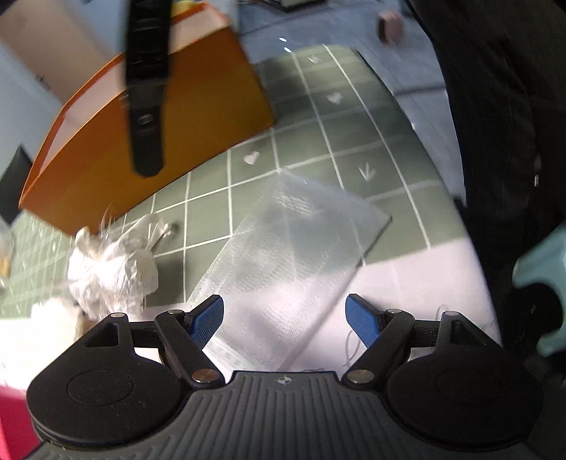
distance camera to the point at (116, 122):
173 millimeters.
the point at (288, 207) observed depth:
206 millimeters.
the point at (468, 277) distance to camera:
143 millimeters.
distance from camera to the point at (148, 106):
134 millimeters.
